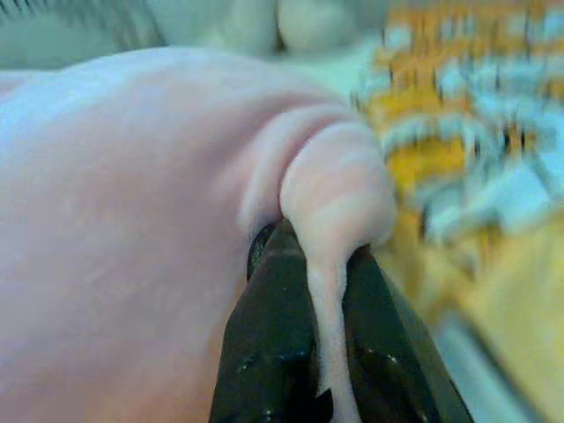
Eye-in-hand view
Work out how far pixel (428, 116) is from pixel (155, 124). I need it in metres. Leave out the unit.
0.446

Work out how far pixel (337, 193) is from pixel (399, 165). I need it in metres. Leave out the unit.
0.337

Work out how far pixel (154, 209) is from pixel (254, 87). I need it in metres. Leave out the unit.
0.048

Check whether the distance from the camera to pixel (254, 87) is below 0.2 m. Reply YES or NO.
YES

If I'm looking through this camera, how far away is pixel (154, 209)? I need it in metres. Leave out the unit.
0.090

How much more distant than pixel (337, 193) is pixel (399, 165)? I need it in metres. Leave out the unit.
0.312

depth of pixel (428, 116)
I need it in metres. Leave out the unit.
0.466

